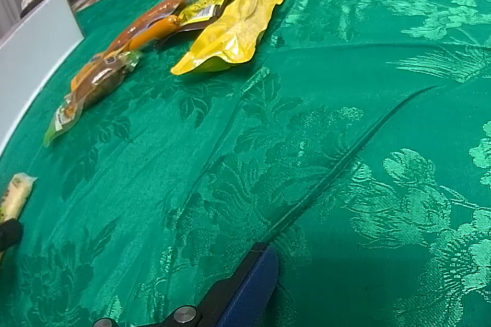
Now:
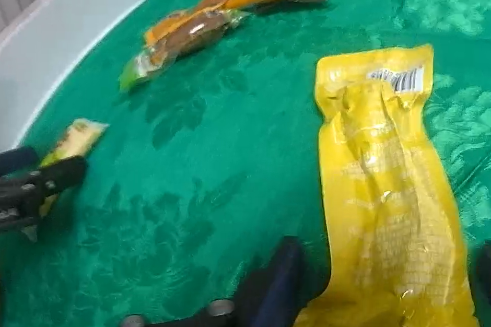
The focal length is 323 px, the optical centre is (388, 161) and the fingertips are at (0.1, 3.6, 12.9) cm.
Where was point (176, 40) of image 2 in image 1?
[83, 90]
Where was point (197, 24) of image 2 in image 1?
[98, 73]
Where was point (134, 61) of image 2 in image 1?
[55, 114]
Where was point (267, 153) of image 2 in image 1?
[132, 201]
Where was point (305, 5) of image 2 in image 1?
[194, 35]
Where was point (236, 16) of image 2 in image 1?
[132, 58]
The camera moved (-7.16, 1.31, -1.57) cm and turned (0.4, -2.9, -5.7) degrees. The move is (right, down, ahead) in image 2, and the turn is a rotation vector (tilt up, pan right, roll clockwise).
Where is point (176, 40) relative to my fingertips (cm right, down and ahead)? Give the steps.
Match in image 1: (83, 90)
Lens distortion: too large to triangulate
Estimated depth ≈ 20.1 cm
Right of the camera ≈ -16.6 cm
Down from the camera ≈ -9.5 cm
From the fingertips = (right, down, depth) - fingertips = (-16.6, -9.5, 20.1) - (0.1, 3.6, 12.9) = (-16.7, -13.1, 7.2) cm
Would closing now pinch that exact spot? no
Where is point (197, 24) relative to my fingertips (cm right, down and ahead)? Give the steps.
Match in image 1: (98, 73)
Lens distortion: too large to triangulate
Estimated depth ≈ 20.5 cm
Right of the camera ≈ -15.0 cm
Down from the camera ≈ -10.7 cm
From the fingertips = (right, down, depth) - fingertips = (-15.0, -10.7, 20.5) - (0.1, 3.6, 12.9) = (-15.1, -14.3, 7.6) cm
Would closing now pinch that exact spot? no
